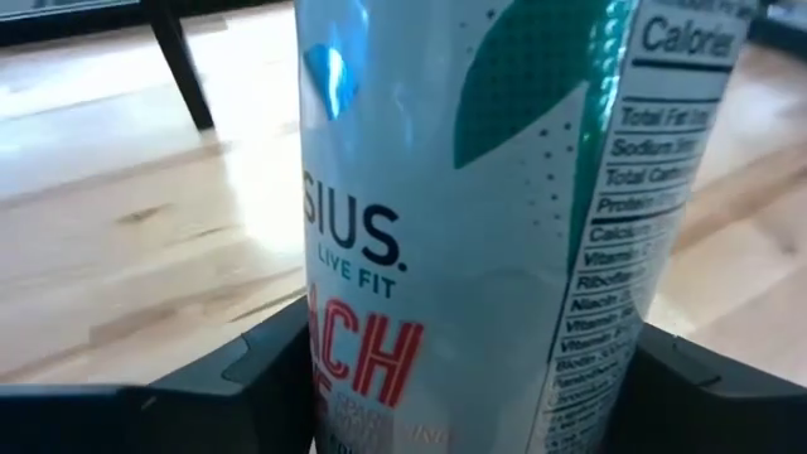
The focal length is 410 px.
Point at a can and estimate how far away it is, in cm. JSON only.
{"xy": [508, 117], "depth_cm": 4.6}
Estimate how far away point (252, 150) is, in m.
0.25
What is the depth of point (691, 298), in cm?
18.0
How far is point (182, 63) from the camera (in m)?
0.23
